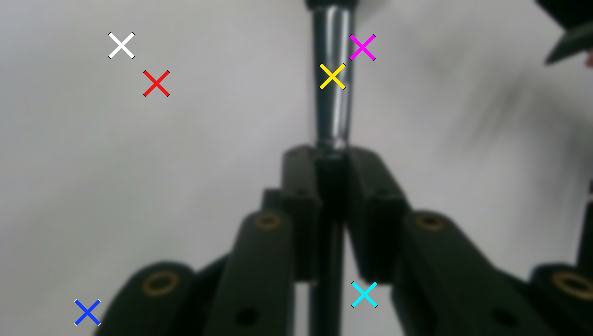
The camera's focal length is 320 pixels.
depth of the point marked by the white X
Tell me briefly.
Roughly 19.3 cm.

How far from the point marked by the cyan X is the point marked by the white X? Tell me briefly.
Roughly 21.6 cm.

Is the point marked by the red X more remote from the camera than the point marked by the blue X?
Yep

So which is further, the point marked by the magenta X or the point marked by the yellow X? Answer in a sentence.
The point marked by the magenta X lies farther out.

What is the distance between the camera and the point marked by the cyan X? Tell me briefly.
Estimated at 19.6 cm.

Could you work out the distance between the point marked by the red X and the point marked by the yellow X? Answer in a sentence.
That's roughly 15.0 cm.

